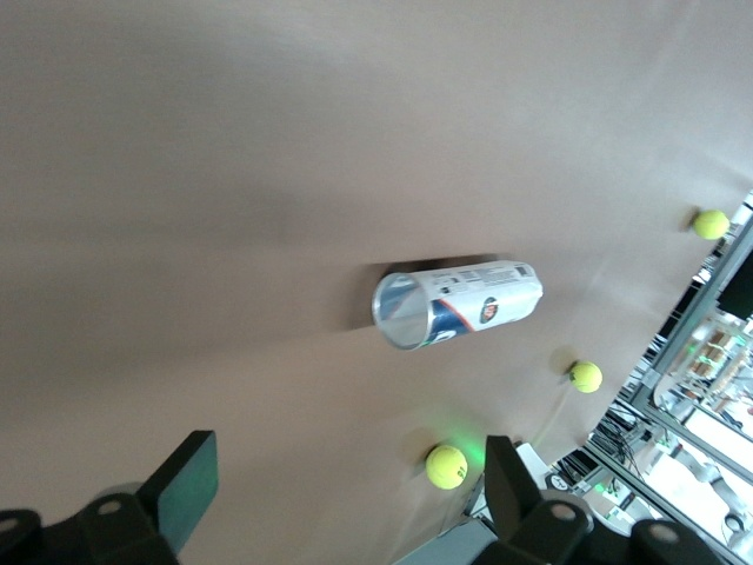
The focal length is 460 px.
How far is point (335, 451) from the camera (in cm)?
55.3
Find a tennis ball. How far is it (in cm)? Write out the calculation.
Position in the image: (445, 462)
Edges: (426, 467), (466, 467)
Span in pixels = 466 - 426 = 40 px
Physical span ~ 6.3 cm
Depth = focal length * physical span / span in pixels = 460 * 6.3 / 40 = 72.5 cm
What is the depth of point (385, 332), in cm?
45.4
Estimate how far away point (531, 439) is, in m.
1.11
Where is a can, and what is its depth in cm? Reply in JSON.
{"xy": [421, 308], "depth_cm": 41.7}
